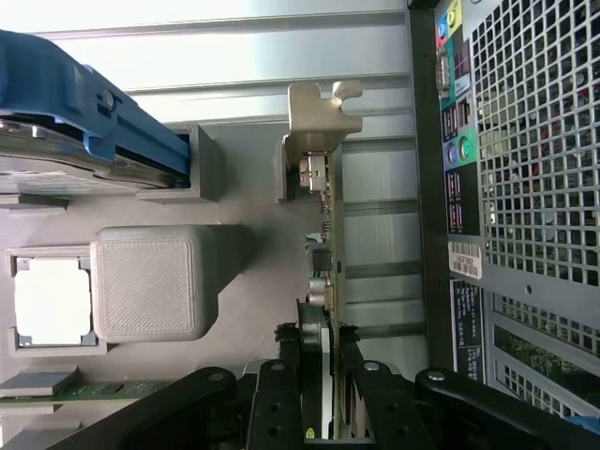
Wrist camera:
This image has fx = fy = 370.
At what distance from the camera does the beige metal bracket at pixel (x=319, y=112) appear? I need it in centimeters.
The beige metal bracket at pixel (x=319, y=112) sits about 12.7 centimeters away.
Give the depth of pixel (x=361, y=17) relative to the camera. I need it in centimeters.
Around 23.0 centimeters.
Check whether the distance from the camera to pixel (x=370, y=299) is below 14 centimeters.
no
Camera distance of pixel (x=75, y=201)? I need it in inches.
Around 8.9 inches.
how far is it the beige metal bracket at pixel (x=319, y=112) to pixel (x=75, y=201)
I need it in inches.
roughly 6.9 inches
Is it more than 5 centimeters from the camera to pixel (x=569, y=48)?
yes
